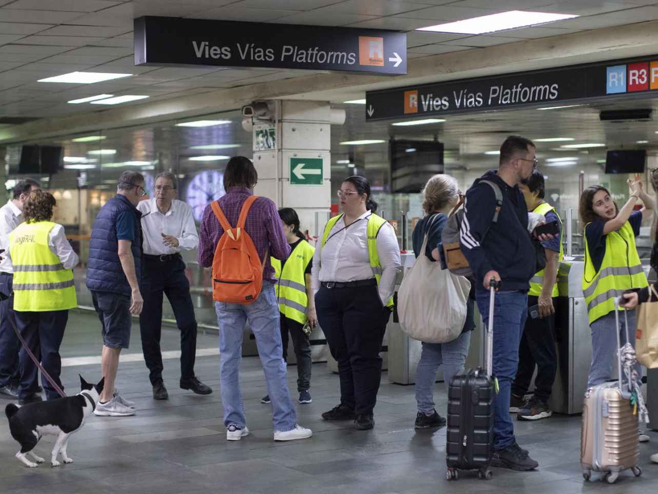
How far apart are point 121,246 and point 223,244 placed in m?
1.21

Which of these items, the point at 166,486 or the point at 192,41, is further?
the point at 192,41

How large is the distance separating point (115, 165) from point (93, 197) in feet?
3.75

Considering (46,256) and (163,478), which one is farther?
(46,256)

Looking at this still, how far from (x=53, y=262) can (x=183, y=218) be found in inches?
53.5

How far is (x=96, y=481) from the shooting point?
18.2 ft

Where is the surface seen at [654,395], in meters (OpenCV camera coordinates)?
(2.21, 1.01, 6.81)

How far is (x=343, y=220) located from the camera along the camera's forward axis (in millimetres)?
6898

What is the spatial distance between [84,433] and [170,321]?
7613 mm

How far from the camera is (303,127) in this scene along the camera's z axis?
1233 centimetres

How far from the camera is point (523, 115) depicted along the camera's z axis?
15.2 meters

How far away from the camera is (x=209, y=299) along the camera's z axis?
14.0m

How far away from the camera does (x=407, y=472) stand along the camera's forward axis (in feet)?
18.7

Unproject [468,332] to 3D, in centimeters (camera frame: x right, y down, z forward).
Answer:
(91, 56, 661)

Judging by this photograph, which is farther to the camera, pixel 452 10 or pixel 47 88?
pixel 47 88

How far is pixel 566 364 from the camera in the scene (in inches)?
286

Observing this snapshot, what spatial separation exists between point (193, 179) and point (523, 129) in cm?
665

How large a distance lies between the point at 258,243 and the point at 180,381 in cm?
261

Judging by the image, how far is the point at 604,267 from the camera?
20.0 feet

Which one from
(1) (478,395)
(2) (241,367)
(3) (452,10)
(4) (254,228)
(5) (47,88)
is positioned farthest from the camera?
(5) (47,88)

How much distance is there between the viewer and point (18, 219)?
8.75 m

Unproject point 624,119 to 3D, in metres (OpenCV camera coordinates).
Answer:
(4.13, -1.78, 14.03)

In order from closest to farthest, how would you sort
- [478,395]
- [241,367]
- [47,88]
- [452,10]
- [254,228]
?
1. [478,395]
2. [254,228]
3. [452,10]
4. [241,367]
5. [47,88]
